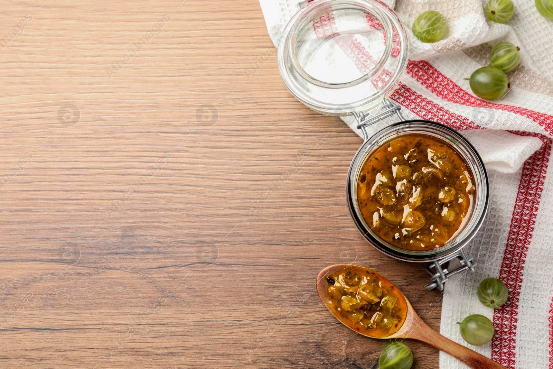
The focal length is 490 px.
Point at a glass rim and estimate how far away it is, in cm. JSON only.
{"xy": [472, 164], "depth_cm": 31.7}
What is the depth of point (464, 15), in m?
0.336
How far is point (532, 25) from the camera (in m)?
0.339
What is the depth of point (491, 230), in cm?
34.1
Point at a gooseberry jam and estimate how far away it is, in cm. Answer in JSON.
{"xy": [415, 192], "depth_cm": 30.9}
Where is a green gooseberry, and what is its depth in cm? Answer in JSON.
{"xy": [489, 82], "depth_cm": 32.4}
